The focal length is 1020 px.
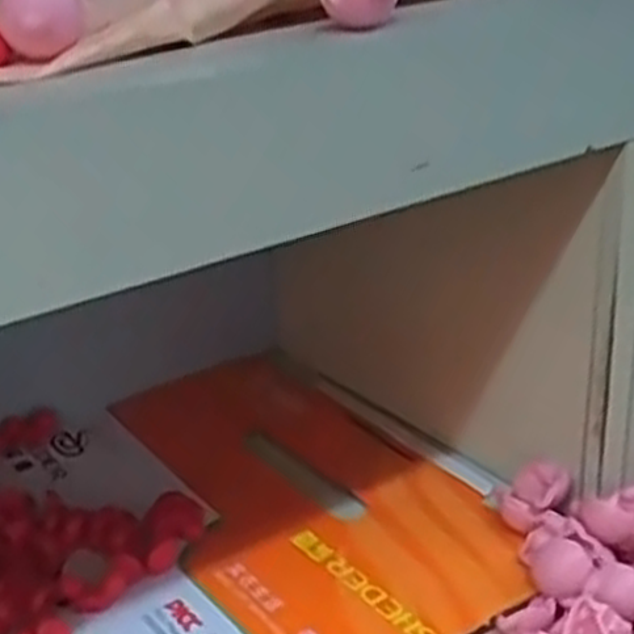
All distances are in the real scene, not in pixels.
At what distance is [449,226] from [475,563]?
167 millimetres

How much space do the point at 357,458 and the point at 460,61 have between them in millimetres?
249

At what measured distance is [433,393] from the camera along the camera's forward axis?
601 millimetres

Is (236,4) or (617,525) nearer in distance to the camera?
(236,4)

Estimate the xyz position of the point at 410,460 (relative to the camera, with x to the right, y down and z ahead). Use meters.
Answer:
(0.054, 0.083, 0.593)

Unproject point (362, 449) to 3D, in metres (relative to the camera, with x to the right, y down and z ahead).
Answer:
(0.027, 0.079, 0.607)

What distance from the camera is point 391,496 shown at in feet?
1.839

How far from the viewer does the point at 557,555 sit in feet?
1.585

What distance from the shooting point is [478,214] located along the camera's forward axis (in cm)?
49.2

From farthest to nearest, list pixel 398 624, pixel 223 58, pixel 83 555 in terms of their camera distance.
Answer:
pixel 83 555 → pixel 398 624 → pixel 223 58

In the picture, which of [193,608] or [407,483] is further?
[407,483]

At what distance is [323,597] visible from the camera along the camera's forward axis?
488 millimetres

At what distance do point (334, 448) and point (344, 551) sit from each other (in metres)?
0.099

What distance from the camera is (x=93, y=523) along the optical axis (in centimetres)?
53.7

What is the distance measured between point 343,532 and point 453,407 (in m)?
0.110

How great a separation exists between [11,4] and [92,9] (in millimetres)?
52

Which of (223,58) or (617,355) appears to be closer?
(223,58)

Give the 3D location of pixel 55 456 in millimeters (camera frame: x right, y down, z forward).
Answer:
(-158, 84, 614)

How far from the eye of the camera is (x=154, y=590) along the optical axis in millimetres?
498

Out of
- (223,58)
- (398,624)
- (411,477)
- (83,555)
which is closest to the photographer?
(223,58)

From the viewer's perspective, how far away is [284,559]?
51.6 cm

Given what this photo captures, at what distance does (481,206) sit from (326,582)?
0.197 metres

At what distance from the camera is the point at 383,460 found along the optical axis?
597 mm
